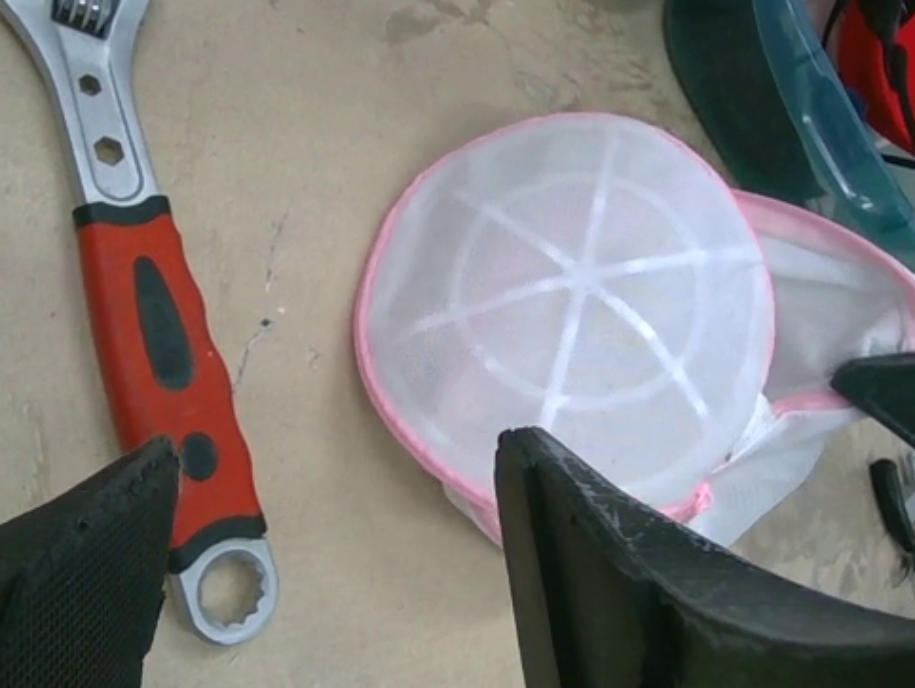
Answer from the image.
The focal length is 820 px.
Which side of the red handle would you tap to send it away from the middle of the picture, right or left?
right
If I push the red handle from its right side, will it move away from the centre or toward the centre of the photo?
away from the centre
